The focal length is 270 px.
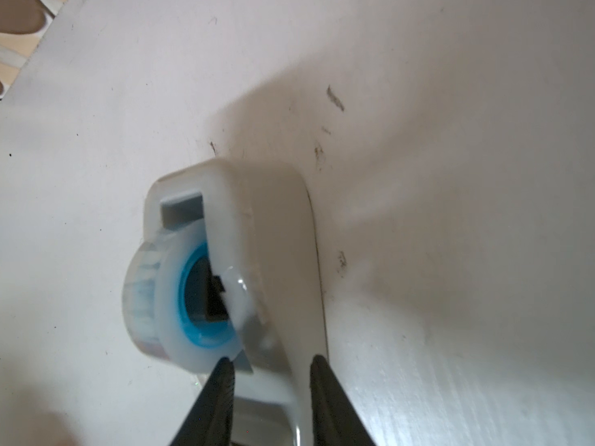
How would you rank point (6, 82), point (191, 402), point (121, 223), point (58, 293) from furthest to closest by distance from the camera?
1. point (6, 82)
2. point (58, 293)
3. point (121, 223)
4. point (191, 402)

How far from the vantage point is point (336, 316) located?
0.414 ft

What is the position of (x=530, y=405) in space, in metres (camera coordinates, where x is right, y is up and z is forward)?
(0.077, -0.057, 0.101)

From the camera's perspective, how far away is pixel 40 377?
0.26 metres

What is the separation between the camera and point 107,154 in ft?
0.65

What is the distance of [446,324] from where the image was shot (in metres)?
0.11

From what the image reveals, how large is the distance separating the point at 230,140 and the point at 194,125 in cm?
3.0

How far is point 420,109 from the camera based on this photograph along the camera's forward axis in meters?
0.11

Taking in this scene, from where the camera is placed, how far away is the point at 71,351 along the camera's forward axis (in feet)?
0.74

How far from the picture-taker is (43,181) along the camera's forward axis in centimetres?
24.4

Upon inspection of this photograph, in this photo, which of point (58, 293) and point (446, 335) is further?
point (58, 293)

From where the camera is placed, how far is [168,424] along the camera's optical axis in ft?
0.58

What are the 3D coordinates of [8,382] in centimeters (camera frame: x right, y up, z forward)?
(-34.0, -17.5, 29.1)

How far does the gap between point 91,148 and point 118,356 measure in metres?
0.16

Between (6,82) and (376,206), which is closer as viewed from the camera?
(376,206)

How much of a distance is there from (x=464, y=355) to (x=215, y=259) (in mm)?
96

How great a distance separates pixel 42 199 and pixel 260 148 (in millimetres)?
256
